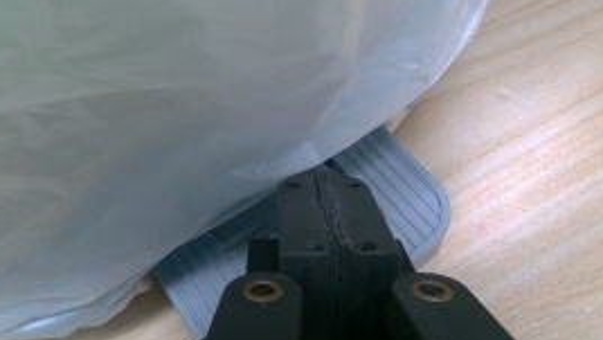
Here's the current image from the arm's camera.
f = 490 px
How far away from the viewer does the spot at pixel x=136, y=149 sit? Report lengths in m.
approx. 0.076 meters

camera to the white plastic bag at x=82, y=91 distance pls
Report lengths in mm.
approx. 57 millimeters

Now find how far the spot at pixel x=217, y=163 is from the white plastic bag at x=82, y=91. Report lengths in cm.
approx. 3.5 centimeters

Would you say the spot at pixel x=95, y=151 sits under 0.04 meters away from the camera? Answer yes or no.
no

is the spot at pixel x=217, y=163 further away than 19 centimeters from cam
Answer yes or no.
no

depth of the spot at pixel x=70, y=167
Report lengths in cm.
approx. 7.1 centimeters

